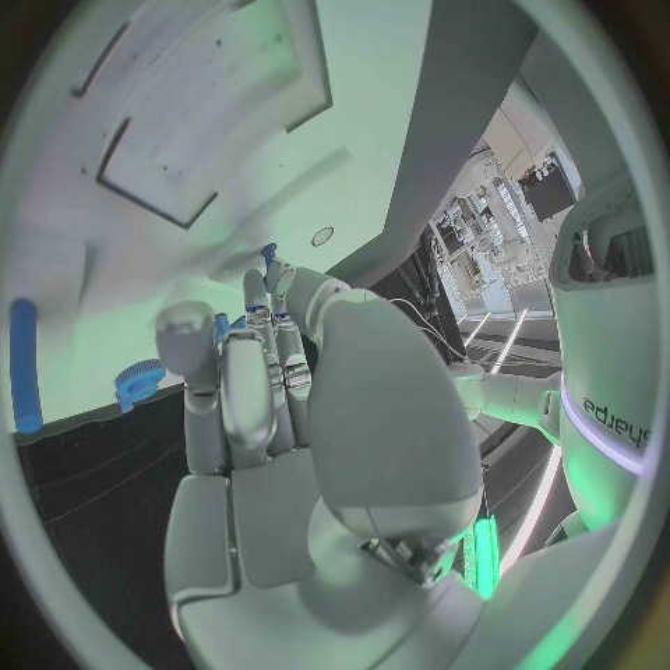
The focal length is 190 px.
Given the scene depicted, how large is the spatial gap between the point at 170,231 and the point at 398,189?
0.633ft

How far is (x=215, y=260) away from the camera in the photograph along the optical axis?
10.6cm

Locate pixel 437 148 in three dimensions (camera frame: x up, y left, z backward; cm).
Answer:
(14.0, -10.2, -12.7)

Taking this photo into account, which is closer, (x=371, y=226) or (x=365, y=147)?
(x=365, y=147)

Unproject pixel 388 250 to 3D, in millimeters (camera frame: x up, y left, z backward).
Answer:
(137, -123, -362)

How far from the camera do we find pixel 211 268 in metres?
0.110

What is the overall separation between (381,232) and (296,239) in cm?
15.8

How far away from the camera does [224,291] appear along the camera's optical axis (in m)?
0.139

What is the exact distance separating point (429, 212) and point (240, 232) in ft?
1.068

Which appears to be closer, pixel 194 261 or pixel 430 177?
pixel 194 261

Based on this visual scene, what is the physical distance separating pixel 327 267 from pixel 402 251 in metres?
0.305

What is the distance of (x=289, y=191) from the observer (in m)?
0.095

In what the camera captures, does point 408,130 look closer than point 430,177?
Yes

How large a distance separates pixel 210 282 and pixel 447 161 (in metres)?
0.256

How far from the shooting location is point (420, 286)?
66.6 centimetres

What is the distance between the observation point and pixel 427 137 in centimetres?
10.9

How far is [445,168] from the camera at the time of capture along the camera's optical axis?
6.61 inches

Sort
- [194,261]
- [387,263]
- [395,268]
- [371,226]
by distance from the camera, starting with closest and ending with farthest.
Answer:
[194,261] → [371,226] → [387,263] → [395,268]

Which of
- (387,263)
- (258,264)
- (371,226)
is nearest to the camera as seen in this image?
(258,264)

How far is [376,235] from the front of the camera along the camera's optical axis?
246 millimetres

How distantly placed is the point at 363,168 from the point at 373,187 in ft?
0.103

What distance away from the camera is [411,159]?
128 millimetres

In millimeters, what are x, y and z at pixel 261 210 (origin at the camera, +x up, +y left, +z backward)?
(57, 38, -95)
